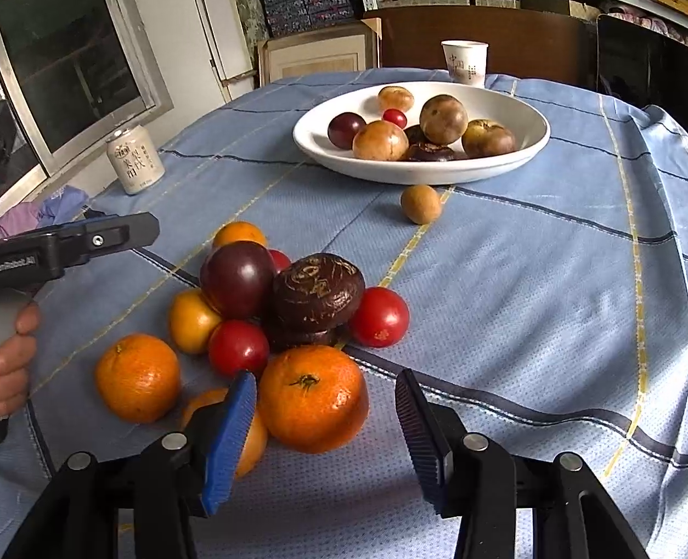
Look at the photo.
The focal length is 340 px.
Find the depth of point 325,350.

13.3 centimeters, roughly.

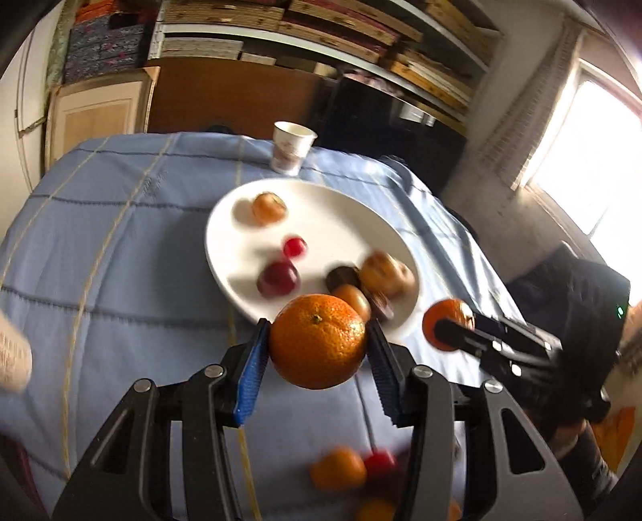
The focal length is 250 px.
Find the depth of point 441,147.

129.7 centimeters, roughly.

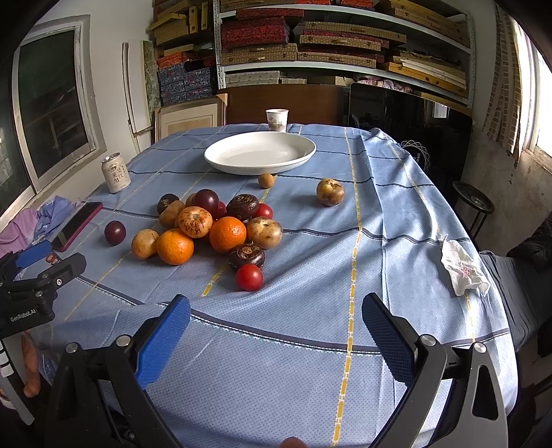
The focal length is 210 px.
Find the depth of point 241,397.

12.3 centimeters, roughly.

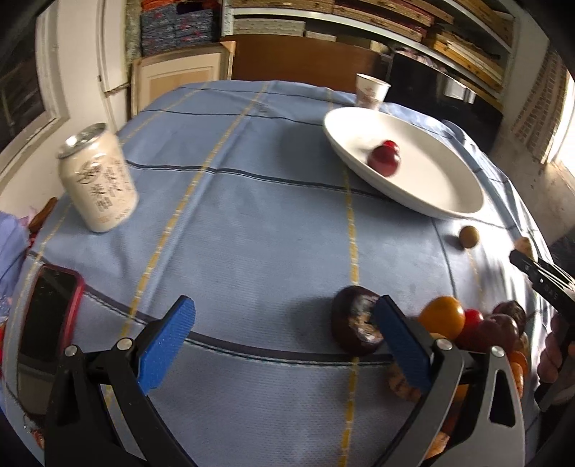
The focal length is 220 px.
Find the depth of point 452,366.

5.0 centimeters, roughly.

